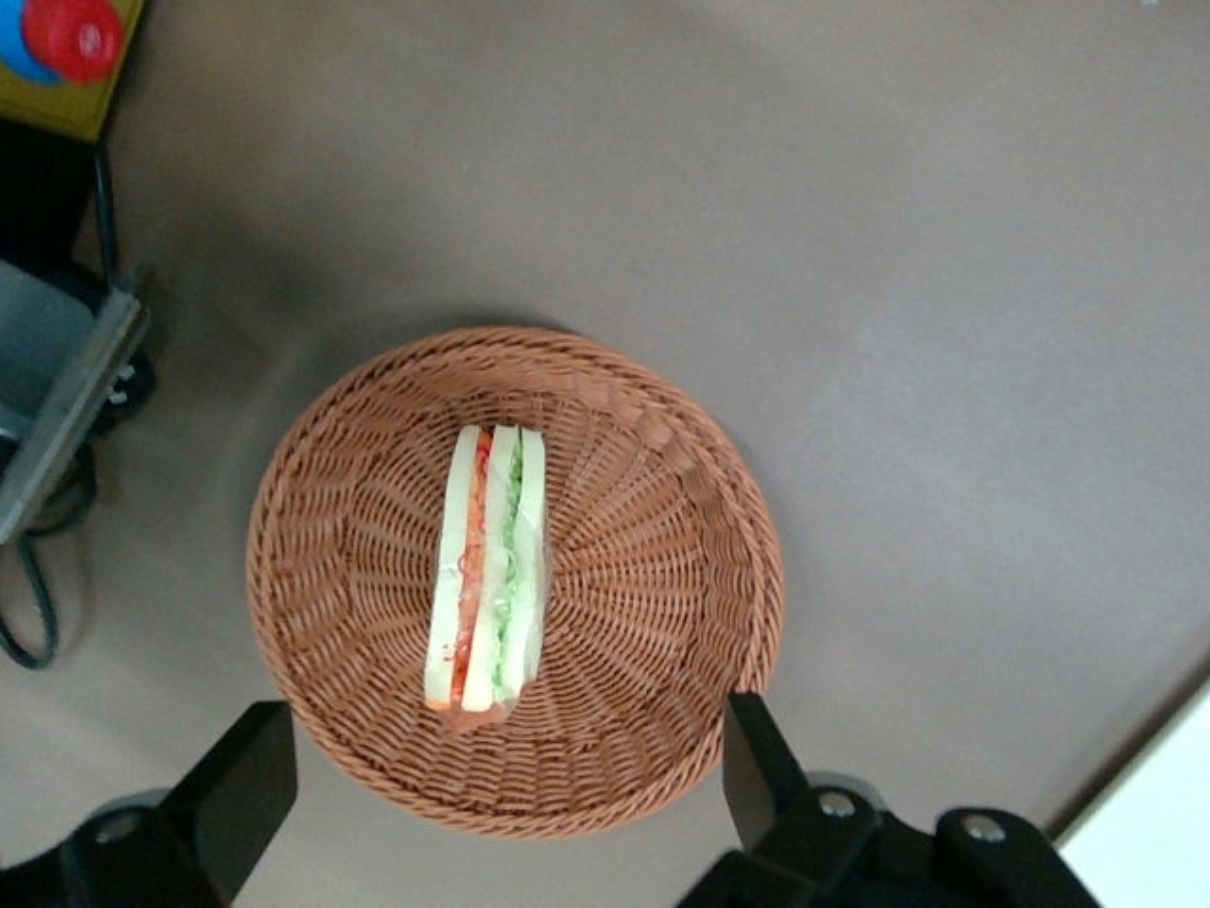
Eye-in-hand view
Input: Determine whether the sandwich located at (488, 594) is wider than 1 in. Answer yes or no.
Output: Yes.
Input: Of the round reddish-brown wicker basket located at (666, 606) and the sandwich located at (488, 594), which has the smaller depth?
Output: The sandwich.
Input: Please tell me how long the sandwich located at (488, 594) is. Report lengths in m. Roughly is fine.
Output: 0.15 m.
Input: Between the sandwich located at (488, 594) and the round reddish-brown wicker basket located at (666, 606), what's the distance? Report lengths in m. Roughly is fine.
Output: 0.13 m.
